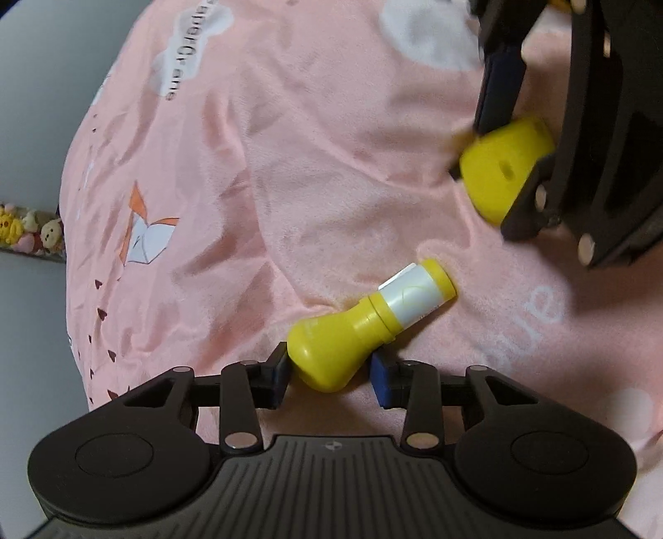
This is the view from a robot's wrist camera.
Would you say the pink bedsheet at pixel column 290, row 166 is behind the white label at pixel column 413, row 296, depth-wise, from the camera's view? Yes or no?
yes
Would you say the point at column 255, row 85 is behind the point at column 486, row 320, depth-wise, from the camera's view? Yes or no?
yes
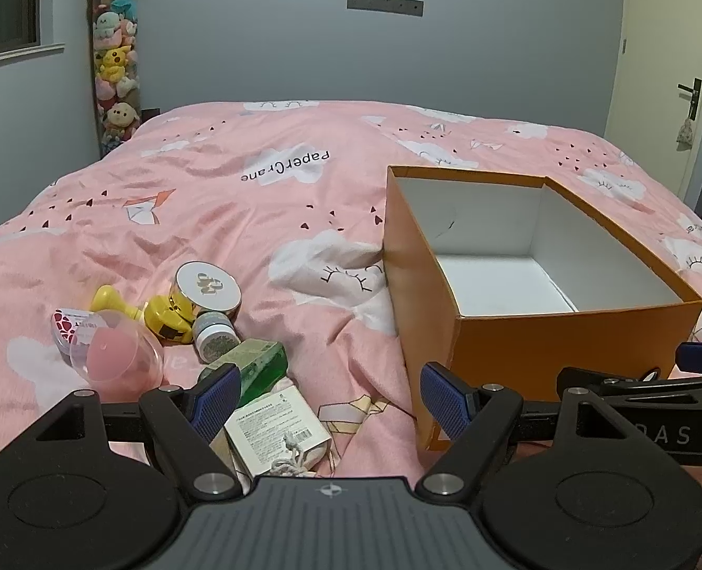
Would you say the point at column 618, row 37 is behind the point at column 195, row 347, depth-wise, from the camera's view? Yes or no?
yes
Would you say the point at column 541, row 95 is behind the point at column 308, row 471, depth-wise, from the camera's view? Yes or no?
yes
